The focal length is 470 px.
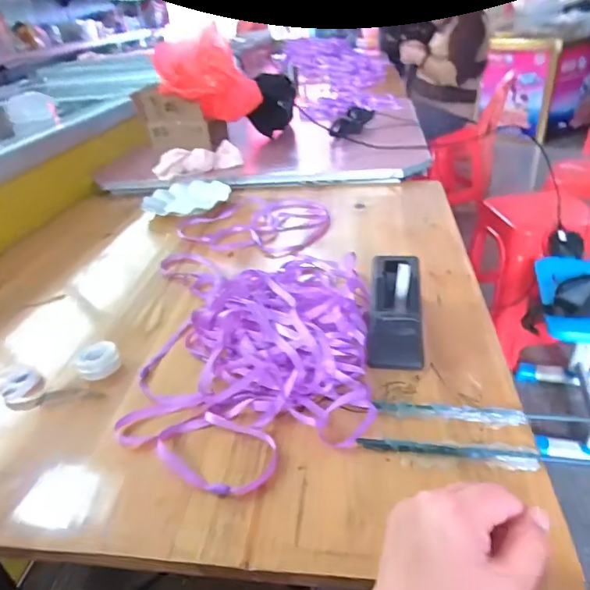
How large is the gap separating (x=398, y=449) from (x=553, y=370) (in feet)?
4.142

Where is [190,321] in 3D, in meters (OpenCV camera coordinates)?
(-0.140, 0.035, 0.628)

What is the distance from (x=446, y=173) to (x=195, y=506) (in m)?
2.418

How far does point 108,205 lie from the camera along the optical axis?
3.480 feet

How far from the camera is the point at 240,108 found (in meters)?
1.115

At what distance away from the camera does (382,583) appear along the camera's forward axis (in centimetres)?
30.7

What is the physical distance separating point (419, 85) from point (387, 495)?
232.9 cm

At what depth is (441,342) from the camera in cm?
54.8

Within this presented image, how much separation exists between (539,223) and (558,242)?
0.266 ft

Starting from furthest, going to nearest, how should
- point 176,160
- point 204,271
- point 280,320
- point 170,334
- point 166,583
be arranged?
point 176,160 > point 166,583 > point 204,271 > point 170,334 > point 280,320

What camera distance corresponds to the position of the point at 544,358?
156.2cm

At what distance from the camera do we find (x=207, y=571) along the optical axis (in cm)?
35.1

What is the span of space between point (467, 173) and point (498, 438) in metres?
2.265

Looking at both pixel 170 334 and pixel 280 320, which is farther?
pixel 170 334

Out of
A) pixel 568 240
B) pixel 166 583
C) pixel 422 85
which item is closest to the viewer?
pixel 166 583

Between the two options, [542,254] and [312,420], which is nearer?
[312,420]

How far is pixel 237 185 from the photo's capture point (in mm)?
1091

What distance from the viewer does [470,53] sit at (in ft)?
6.733

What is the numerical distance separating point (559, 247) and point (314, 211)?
79.5 centimetres

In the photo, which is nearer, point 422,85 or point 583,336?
point 583,336

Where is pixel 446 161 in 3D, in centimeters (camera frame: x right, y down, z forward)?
(79.0, -70.0, 246.3)

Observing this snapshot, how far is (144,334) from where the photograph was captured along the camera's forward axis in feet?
2.016

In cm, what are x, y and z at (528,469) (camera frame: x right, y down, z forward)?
(19.7, 14.7, 39.7)
